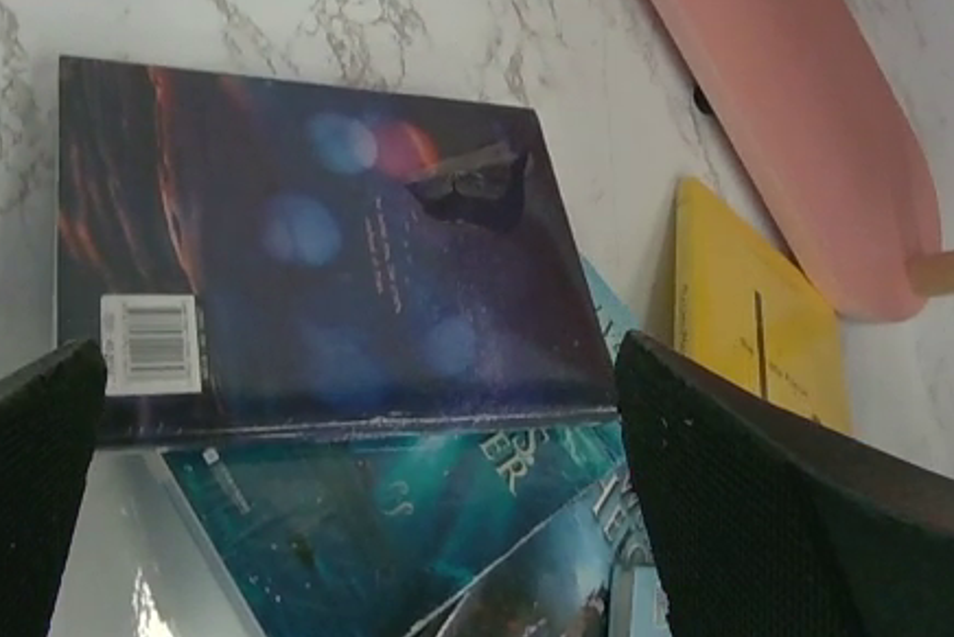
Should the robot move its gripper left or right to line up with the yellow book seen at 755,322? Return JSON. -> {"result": "right"}
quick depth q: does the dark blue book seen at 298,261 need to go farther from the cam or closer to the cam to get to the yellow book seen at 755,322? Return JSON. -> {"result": "farther"}
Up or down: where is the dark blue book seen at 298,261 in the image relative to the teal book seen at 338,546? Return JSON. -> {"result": "up"}
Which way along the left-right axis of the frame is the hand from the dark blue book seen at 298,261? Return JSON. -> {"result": "right"}
